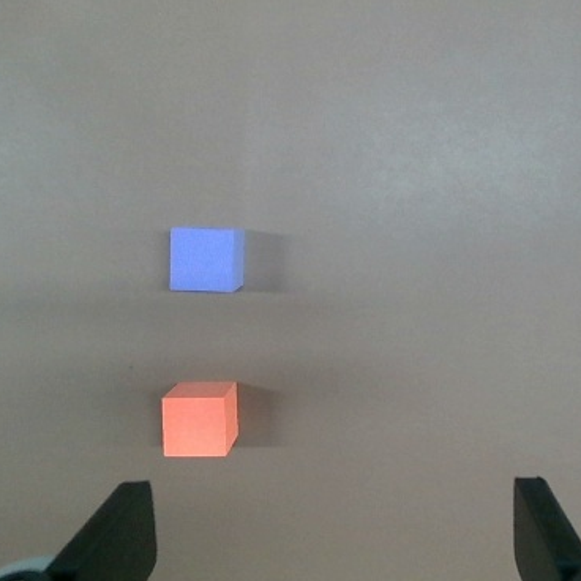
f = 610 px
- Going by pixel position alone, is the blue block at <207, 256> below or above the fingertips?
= above
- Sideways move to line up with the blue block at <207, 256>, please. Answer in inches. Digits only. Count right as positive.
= -5.7
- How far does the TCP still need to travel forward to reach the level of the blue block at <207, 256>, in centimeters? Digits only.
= 42.3
